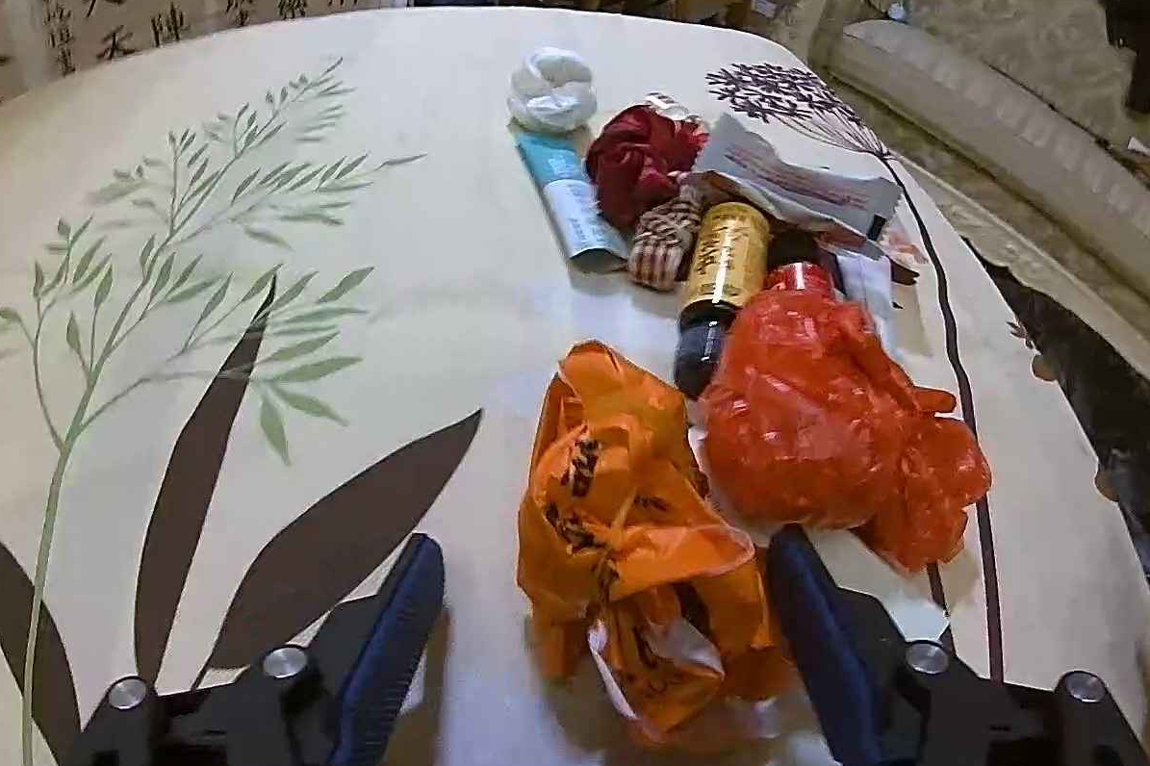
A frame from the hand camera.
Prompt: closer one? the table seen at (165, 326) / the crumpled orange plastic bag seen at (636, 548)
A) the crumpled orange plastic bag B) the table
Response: A

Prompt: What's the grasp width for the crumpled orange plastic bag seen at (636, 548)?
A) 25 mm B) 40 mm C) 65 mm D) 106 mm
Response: B

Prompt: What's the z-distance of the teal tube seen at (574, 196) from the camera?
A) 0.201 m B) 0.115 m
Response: A

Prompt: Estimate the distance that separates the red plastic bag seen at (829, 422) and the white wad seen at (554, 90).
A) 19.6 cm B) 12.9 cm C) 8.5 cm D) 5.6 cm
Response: A

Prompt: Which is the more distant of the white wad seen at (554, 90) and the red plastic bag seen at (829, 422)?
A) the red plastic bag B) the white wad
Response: B

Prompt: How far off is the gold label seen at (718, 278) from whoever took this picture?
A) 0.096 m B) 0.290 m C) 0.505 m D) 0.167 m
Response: D

